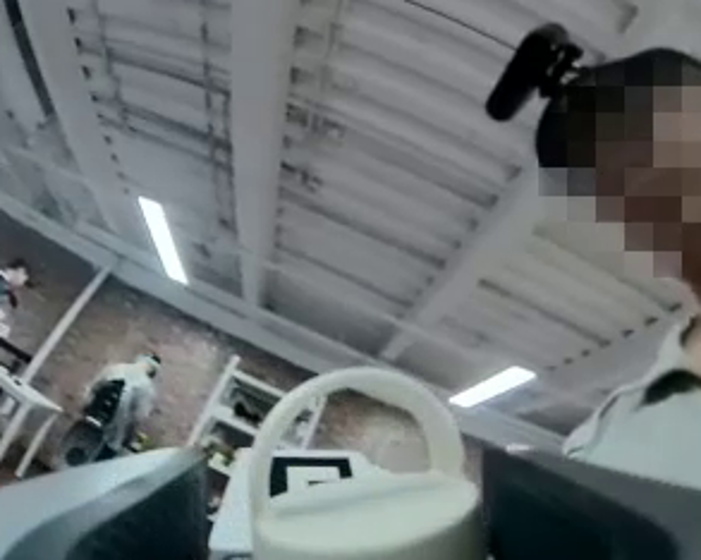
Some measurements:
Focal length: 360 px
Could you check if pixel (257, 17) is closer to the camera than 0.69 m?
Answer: no
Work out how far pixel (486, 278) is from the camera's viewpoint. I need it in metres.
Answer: 2.59 m
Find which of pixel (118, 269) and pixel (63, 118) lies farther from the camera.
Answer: pixel (118, 269)
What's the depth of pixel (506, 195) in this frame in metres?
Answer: 1.87 m
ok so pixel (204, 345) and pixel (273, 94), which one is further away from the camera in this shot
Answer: pixel (204, 345)
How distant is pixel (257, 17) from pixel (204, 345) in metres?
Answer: 3.27 m
